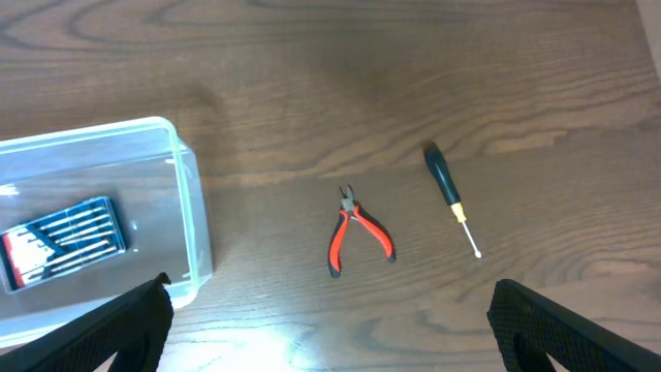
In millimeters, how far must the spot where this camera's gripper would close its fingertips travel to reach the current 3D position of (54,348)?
60

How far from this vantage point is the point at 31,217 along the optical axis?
1.324 feet

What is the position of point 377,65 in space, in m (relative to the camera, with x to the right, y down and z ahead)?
(0.068, -0.162, 0.455)

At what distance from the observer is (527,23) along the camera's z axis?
476 millimetres

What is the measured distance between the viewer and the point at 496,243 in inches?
16.95

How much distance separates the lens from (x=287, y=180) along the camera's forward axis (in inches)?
16.84

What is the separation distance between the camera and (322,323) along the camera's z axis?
406 mm

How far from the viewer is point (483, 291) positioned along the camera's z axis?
0.421 metres

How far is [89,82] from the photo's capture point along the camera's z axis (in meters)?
0.432

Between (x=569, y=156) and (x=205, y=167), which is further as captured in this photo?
(x=569, y=156)

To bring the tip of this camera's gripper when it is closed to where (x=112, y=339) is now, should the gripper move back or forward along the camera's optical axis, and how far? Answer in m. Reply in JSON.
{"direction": "back", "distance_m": 0.024}

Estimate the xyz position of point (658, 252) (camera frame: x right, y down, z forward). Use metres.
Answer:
(0.437, 0.090, 0.440)

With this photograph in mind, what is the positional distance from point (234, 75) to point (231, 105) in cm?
4.2

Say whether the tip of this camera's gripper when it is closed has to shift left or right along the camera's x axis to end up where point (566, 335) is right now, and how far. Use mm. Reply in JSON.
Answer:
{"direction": "right", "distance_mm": 49}

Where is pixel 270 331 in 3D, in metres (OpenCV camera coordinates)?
(-0.069, 0.176, 0.402)

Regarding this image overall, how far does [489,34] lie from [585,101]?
0.164m

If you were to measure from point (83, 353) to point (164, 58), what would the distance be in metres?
0.460

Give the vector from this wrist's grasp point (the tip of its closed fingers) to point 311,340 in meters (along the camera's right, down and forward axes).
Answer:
(-0.019, 0.153, 0.308)

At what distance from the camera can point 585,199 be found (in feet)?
1.459

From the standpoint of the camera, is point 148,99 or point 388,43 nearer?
point 148,99

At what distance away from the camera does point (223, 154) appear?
42.8 cm

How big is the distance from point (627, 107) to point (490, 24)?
0.225 metres

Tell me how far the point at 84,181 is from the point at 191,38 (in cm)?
22.9

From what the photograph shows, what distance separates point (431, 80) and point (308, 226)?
0.259 m
